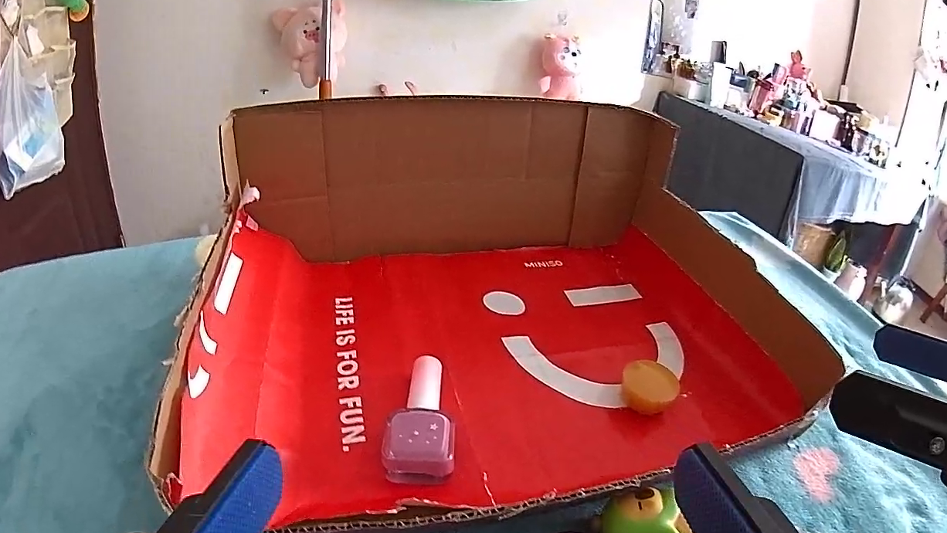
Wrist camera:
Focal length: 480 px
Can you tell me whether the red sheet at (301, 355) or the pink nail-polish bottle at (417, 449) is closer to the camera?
the pink nail-polish bottle
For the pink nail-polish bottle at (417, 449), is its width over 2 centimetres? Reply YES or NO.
YES
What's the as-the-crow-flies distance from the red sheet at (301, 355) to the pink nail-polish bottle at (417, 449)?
12 centimetres
